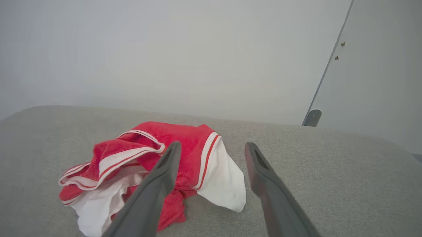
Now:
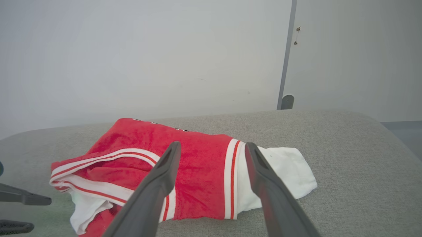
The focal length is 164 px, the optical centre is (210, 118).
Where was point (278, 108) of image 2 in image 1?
[303, 123]
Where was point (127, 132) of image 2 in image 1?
[161, 131]
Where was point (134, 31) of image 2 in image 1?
[172, 21]
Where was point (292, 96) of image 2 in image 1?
[319, 112]
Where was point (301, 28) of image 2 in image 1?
[346, 44]
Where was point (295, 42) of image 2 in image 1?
[336, 57]
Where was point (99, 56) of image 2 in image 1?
[131, 41]
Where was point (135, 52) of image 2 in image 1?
[169, 43]
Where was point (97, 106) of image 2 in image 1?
[120, 90]
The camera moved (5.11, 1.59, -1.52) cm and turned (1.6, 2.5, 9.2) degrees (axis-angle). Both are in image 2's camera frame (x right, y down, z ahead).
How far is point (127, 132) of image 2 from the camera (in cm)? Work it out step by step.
Match in image 1: (161, 131)
Lens distortion: small
Corrected for the turn = (161, 131) rotated by (-1.6, -2.5, -9.2) degrees = (156, 144)
Parallax in x = 156 − 127 = 29 px
Pixels from centre = 156 − 210 = -54 px
Depth = (focal length × move right − pixels from centre × move ahead) / parallax = (164 × 5.11 − (-54) × (-1.52)) / 29 = (838.04 − 82.08) / 29 = 755.96 / 29 = 26.1 cm
